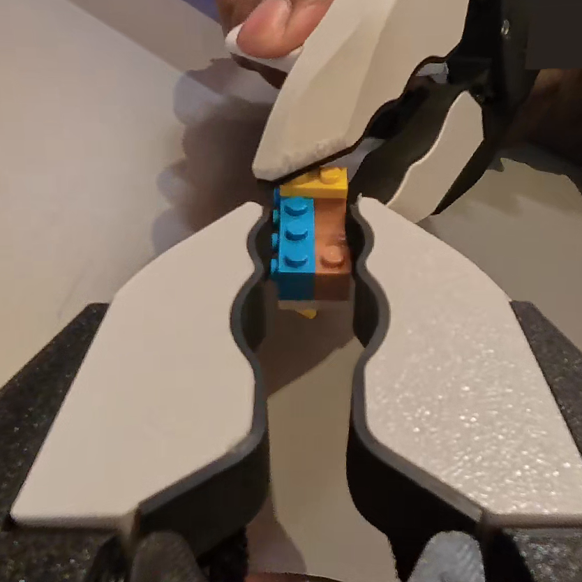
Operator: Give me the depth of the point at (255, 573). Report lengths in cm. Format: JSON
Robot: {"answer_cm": 17}
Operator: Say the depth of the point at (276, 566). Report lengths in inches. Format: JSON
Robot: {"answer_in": 7}
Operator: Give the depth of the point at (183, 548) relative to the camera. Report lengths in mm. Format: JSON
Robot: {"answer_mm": 62}
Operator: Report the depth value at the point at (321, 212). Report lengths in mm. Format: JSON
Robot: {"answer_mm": 133}
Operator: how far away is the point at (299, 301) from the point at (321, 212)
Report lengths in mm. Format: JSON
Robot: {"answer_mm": 22}
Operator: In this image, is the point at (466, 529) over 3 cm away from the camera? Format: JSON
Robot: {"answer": true}
